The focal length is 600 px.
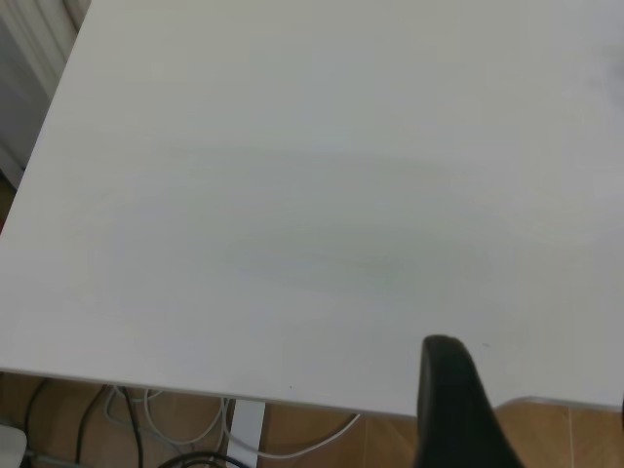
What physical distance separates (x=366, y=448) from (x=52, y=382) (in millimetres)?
686

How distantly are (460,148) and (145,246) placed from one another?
0.299 metres

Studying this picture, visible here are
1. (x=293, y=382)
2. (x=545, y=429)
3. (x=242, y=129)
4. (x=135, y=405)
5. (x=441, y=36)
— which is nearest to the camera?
(x=293, y=382)

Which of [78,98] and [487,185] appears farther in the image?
[78,98]

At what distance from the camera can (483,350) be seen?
47.3cm

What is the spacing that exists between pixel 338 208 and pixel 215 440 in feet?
2.745

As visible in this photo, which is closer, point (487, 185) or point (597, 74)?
point (487, 185)

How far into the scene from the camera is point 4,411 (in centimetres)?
127.2

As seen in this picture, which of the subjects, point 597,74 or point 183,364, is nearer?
point 183,364

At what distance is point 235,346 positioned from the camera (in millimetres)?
480

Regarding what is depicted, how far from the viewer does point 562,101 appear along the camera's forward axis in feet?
1.894

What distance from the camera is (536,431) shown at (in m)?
1.160

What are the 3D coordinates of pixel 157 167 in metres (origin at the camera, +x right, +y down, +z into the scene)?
(-0.150, -0.069, 0.557)

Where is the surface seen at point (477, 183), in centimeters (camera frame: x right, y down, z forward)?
(14.3, -5.2, 54.0)

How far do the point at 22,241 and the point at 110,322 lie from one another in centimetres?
11.5

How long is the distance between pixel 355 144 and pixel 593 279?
23.7 cm

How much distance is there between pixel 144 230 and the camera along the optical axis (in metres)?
0.528

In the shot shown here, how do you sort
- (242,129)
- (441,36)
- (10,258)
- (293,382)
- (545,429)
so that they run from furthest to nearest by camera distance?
1. (545,429)
2. (441,36)
3. (242,129)
4. (10,258)
5. (293,382)

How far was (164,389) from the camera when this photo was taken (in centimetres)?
47.1

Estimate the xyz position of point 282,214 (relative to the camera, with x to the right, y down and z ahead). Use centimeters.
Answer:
(-3.3, -2.4, 53.2)

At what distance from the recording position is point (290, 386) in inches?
18.30

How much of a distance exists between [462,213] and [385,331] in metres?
0.130

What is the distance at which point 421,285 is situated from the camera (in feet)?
1.635
